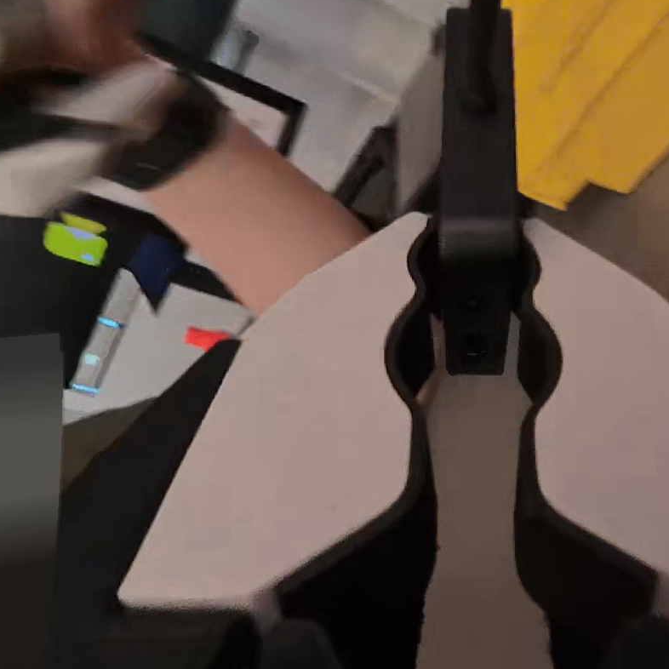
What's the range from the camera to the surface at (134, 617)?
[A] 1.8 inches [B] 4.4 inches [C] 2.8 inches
C

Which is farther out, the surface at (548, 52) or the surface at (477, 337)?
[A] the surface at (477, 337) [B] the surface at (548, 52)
B

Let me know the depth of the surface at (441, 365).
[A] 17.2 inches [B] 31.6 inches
A

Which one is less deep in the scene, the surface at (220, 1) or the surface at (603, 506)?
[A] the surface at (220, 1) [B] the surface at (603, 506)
B

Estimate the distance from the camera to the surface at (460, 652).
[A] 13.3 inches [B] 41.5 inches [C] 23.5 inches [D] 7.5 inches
A

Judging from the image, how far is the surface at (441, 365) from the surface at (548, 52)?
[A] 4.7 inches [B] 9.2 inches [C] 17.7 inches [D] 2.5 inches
B

